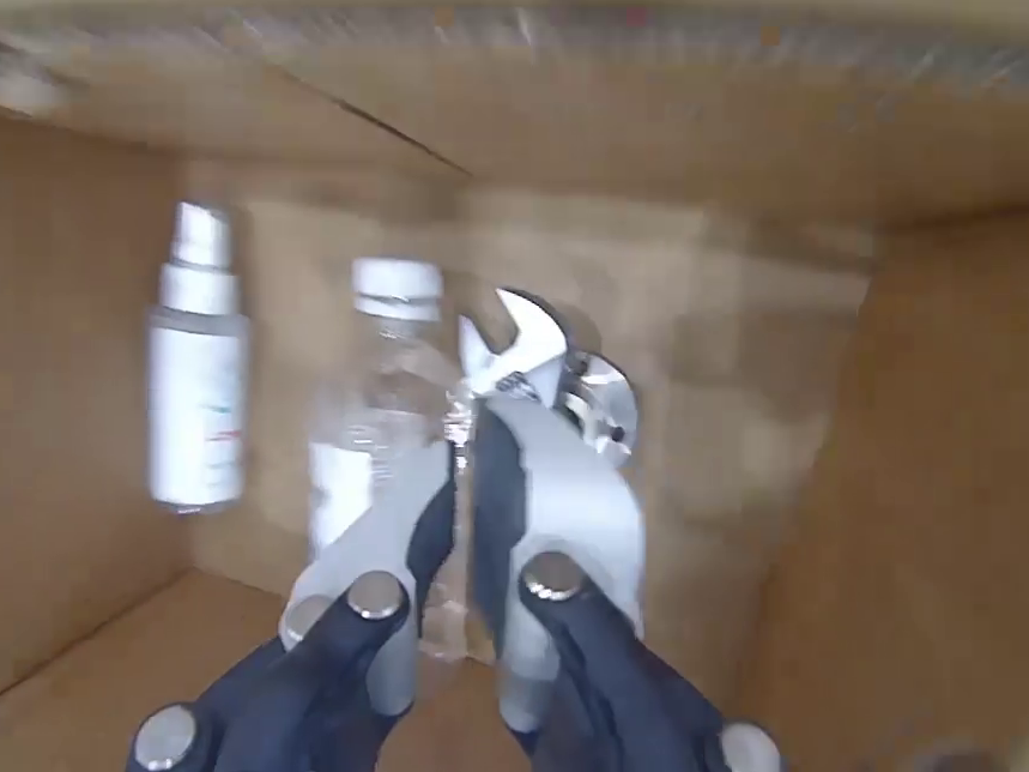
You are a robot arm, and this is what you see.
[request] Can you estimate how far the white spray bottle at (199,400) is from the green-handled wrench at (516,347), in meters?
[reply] I'd say 0.144 m.
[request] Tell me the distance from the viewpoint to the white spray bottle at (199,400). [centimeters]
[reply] Approximately 25.5 cm.
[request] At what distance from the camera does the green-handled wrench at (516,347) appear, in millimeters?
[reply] Maybe 216 mm.
